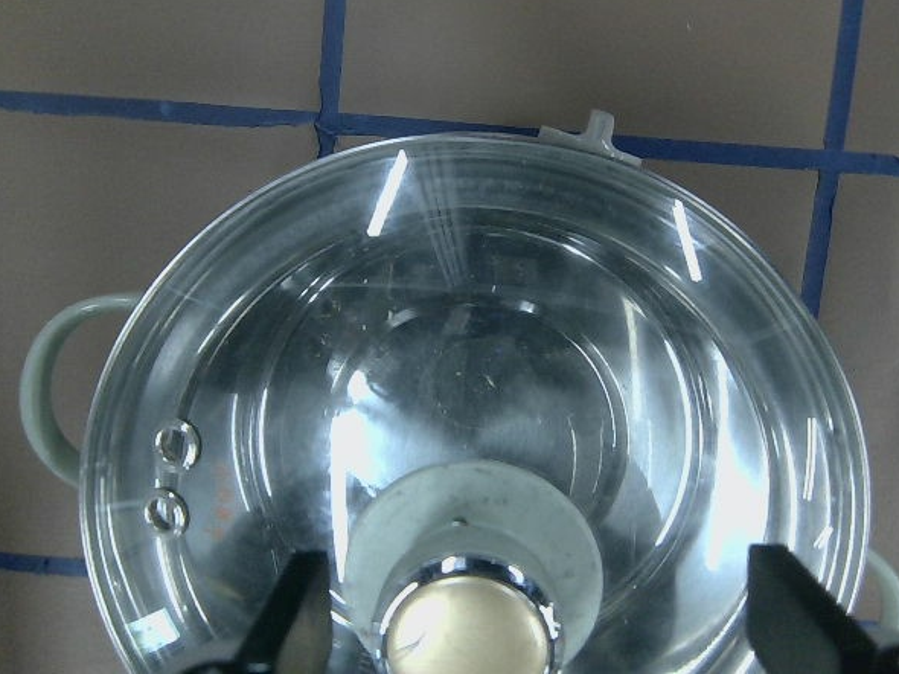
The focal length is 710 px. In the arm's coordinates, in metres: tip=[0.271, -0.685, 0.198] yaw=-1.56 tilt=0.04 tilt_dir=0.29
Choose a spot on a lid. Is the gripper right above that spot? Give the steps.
Lid: pixel (547, 365)
Going straight down, the gripper lands at: (532, 549)
Offset right in the image ≈ 0.011 m
Offset up in the image ≈ 0.031 m
Image right, in the arm's axes = (cos(yaw), sin(yaw)) = (cos(-1.56), sin(-1.56)) = (0.011, -1.000)
Image up, in the arm's axes = (-sin(yaw), cos(yaw)) = (1.000, 0.011)
Move = offset right * image right + offset up * image up = 0.011 * (0.011, -1.000) + 0.031 * (1.000, 0.011) = (0.031, -0.011) m
Goal = tip + move = (0.271, -0.685) + (0.031, -0.011) = (0.302, -0.696) m
Length of the move = sqrt(0.031^2 + (-0.011)^2) = 0.033 m
Lined up (within 0.02 m)? 0.033 >= 0.02, so no
